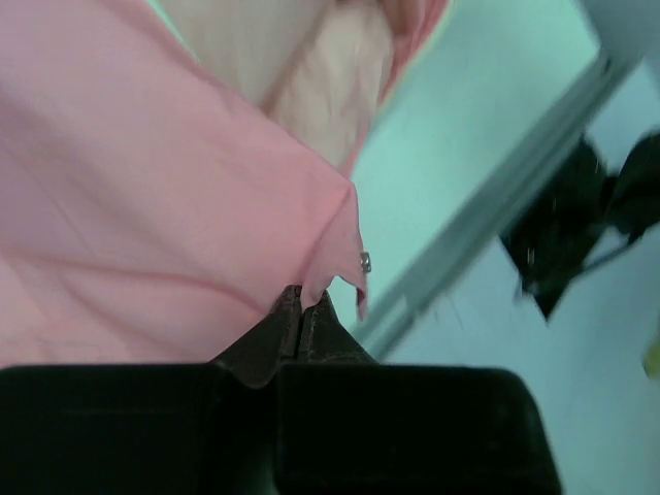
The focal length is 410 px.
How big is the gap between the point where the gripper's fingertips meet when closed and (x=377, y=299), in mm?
220

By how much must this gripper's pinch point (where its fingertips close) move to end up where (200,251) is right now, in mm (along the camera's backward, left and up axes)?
(-89, 66, 17)

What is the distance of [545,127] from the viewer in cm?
47.4

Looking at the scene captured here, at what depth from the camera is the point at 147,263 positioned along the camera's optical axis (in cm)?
23.7

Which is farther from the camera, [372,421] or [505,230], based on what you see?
[505,230]

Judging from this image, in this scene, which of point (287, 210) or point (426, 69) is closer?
point (287, 210)

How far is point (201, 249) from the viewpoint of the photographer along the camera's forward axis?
23.9cm

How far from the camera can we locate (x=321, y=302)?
12.5 centimetres

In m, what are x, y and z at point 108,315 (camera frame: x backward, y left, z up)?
(-0.237, 0.126, -0.037)

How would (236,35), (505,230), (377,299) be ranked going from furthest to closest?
(505,230)
(377,299)
(236,35)

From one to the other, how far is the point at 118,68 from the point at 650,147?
43.0 cm

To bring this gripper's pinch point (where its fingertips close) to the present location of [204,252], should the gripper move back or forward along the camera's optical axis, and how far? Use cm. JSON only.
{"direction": "forward", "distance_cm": 8.9}

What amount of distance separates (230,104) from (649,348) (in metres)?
0.626

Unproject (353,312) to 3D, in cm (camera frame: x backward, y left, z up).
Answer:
(-34.8, -2.7, -5.3)

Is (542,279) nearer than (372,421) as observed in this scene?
No

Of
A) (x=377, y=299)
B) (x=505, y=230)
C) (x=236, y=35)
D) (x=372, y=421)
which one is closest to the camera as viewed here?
(x=372, y=421)

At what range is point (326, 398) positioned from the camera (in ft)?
0.106

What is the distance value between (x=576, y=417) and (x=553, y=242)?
0.684 feet

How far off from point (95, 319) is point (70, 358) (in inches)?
1.05

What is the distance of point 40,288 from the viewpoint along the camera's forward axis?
0.767 ft

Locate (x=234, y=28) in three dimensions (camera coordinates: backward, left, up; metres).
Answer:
(-0.309, 0.067, 0.172)

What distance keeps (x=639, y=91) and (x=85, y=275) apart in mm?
706

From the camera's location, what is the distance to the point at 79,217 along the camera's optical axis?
231 mm

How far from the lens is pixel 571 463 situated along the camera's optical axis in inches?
18.24

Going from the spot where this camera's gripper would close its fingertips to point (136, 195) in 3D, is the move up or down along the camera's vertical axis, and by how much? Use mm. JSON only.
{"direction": "up", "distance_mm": 49}

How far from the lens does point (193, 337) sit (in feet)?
0.790

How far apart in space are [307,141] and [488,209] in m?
0.220
